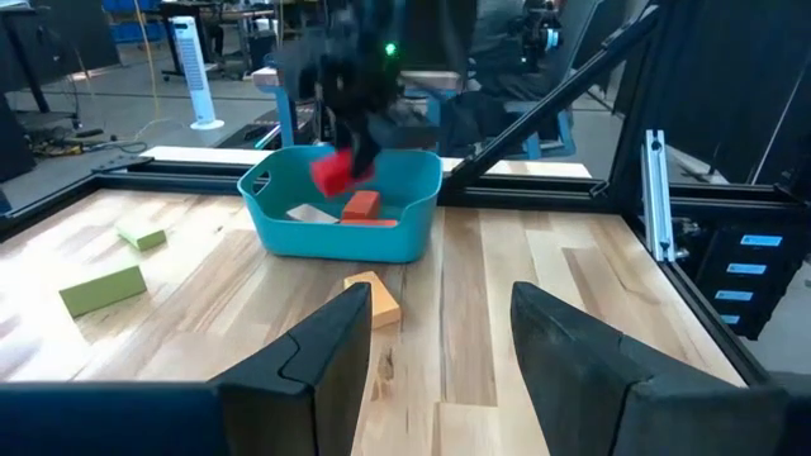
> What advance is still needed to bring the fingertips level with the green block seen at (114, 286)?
Still 9.1 in.
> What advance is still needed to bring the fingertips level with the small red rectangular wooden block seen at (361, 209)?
Still 13.9 in.
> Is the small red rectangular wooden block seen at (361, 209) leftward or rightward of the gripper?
Left, I think.
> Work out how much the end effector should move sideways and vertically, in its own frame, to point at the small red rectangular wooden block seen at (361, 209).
Go 2.5 in left and 3.2 in down.
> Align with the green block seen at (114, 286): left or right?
I'm going with left.
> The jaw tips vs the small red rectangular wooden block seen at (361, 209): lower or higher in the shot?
The jaw tips are lower in the shot.
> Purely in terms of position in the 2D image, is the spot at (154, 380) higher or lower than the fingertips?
The spot at (154, 380) is lower in the 2D image.
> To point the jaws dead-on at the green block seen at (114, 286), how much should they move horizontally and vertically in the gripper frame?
Shift 10.9 in left and 4.6 in down.
